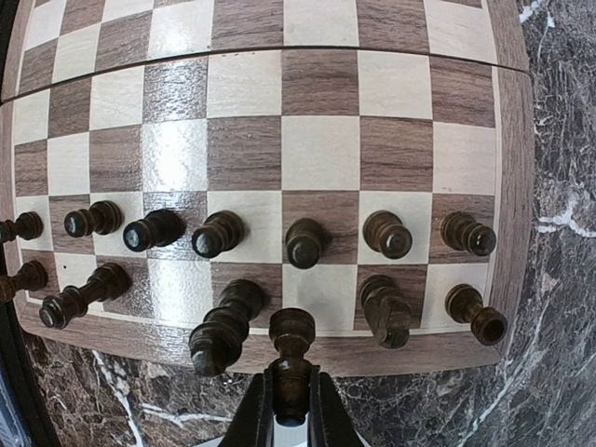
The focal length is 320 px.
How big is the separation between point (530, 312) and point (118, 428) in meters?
0.29

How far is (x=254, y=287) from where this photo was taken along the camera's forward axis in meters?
0.13

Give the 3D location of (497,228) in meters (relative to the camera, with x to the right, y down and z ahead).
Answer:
(0.091, 0.002, 0.120)

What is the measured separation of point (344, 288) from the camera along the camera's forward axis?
5.07 inches

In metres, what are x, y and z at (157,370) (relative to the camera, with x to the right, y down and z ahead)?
(-0.080, 0.089, 0.170)

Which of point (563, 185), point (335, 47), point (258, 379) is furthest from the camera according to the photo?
point (563, 185)

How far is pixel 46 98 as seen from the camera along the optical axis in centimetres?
12.5

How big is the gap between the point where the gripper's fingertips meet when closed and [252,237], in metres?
0.06

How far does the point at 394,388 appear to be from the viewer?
0.528ft

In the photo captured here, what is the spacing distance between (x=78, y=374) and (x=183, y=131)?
0.19 metres

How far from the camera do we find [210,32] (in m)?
0.12

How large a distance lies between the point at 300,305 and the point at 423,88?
0.10 metres

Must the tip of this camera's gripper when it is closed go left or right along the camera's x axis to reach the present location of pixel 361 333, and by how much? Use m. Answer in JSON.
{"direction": "right", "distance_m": 0.031}

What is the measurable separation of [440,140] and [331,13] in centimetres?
6.9

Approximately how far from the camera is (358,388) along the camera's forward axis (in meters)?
0.16

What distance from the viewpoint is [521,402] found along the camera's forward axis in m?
0.16

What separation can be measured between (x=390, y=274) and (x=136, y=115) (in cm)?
12.9

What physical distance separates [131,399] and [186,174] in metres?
0.16

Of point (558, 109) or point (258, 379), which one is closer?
point (258, 379)

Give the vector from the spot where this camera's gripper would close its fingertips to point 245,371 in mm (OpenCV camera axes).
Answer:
(-21, 17, 44)

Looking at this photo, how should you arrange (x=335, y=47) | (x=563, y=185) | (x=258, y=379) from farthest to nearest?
1. (x=563, y=185)
2. (x=335, y=47)
3. (x=258, y=379)

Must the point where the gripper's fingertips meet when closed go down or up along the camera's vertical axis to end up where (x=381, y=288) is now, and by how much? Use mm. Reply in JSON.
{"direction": "up", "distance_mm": 28}

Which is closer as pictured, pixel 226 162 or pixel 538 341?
pixel 226 162

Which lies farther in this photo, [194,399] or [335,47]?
[194,399]

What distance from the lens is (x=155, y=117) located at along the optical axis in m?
0.12

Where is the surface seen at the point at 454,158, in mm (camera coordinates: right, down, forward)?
(68, -27, 117)

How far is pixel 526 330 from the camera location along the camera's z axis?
5.93 inches
